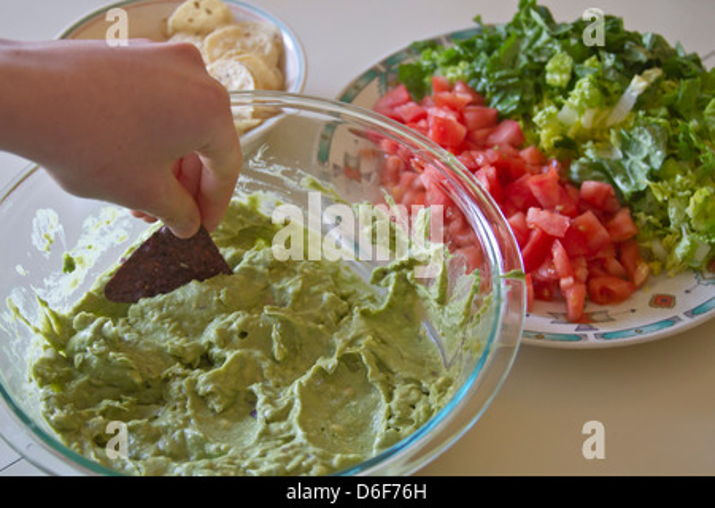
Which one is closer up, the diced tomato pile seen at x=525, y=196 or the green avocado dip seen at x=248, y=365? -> green avocado dip
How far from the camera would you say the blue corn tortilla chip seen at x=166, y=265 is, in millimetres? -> 554
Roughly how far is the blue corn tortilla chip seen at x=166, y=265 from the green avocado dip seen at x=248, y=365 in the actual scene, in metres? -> 0.062
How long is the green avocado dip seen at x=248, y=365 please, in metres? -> 0.195
